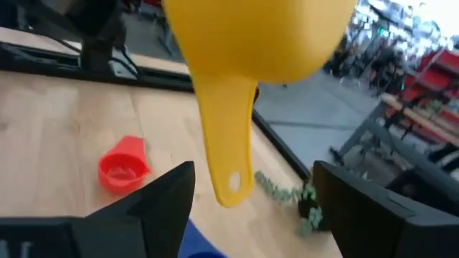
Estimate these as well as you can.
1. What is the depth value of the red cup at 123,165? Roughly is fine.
The camera is 0.31 meters from the red cup at 123,165.
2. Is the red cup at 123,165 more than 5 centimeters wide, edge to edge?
yes
